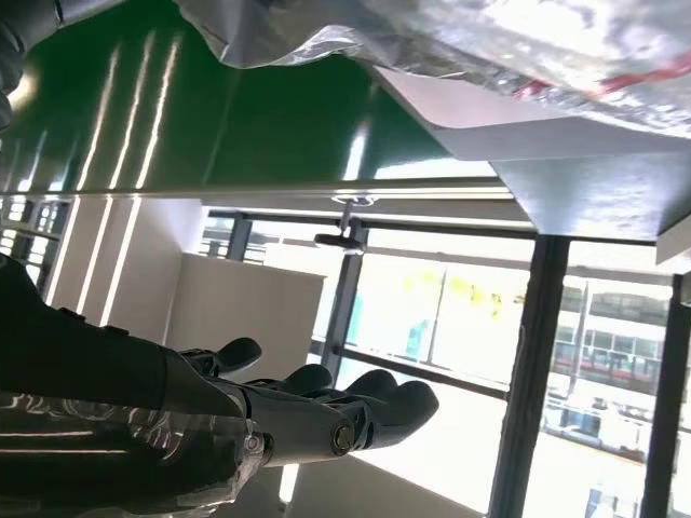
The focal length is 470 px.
larger camera distance pixel (474, 128) or pixel (446, 409): pixel (446, 409)
pixel (671, 294)/pixel (530, 148) farther from lens: pixel (671, 294)
pixel (397, 205) camera range (cm): 358
